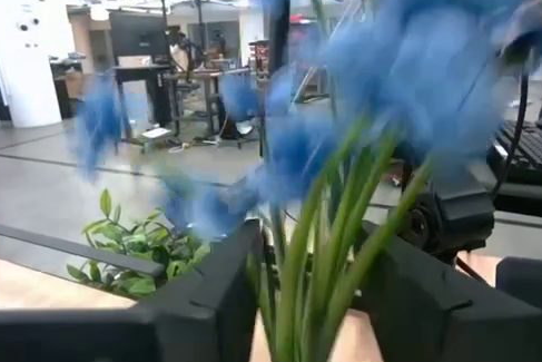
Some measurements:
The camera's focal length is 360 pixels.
Could you estimate how far the green flower stem located at (377,242) is from the fingertips of the gripper? No need to be exact.
1 inch
